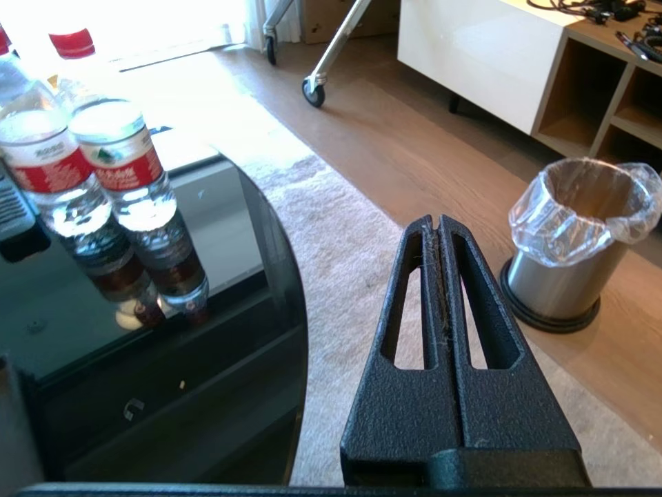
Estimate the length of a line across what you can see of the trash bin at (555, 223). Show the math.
Physical span ≈ 21.6 cm
Endpoints: (519, 199), (617, 264)
Span in the image = sqrt((617 - 519)^2 + (264 - 199)^2) = 118 px
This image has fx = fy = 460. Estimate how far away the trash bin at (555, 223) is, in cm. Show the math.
Distance = focal length * physical span / span in the image = 460 * 21.6 / 118 = 84.2 cm
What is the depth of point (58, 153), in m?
0.43
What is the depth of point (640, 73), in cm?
102.0
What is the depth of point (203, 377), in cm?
39.6
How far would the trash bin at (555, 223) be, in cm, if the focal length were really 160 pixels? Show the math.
Distance = focal length * physical span / span in the image = 160 * 21.6 / 118 = 29.3 cm
